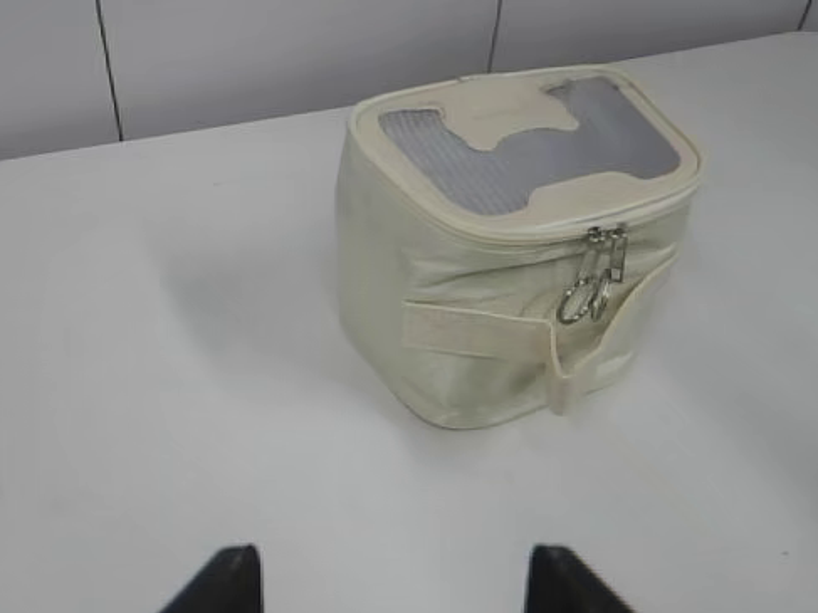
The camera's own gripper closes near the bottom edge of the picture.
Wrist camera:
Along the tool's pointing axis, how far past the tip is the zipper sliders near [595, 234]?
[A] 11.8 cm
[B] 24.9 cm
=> B
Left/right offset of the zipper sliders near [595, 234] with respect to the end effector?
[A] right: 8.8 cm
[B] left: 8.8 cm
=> A
